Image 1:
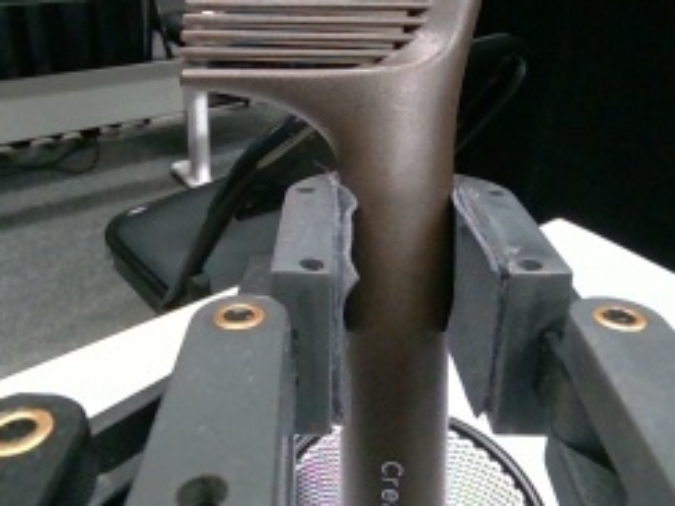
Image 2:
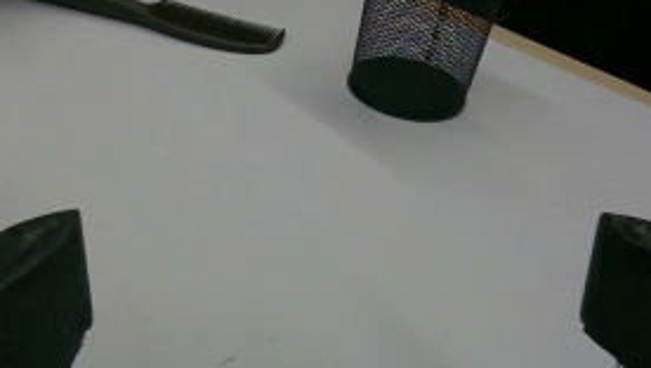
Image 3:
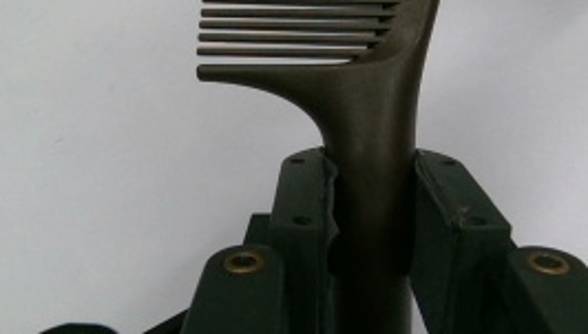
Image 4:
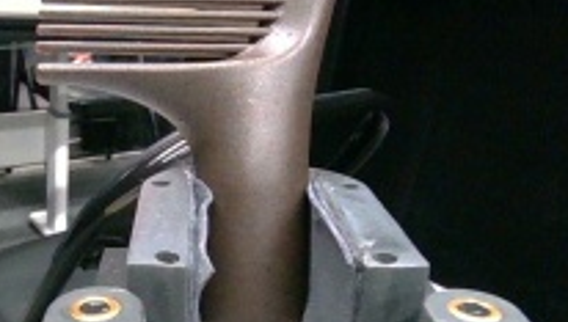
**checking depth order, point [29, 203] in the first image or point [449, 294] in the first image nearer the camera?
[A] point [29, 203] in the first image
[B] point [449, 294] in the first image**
B

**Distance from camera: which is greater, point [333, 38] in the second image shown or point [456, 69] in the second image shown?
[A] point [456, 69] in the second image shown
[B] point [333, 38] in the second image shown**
B

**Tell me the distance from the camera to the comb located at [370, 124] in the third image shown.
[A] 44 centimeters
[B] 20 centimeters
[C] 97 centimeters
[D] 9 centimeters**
D

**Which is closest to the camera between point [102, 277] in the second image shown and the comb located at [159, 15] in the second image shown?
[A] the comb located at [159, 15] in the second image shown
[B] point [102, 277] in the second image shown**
B

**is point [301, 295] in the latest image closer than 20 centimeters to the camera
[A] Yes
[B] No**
A

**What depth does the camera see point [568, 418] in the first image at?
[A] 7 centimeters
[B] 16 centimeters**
A

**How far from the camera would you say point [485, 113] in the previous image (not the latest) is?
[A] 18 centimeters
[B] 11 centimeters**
A

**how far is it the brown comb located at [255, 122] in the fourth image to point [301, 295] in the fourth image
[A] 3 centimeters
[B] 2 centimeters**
A

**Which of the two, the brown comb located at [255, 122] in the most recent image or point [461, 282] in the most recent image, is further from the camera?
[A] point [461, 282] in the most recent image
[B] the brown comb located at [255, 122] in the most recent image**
A

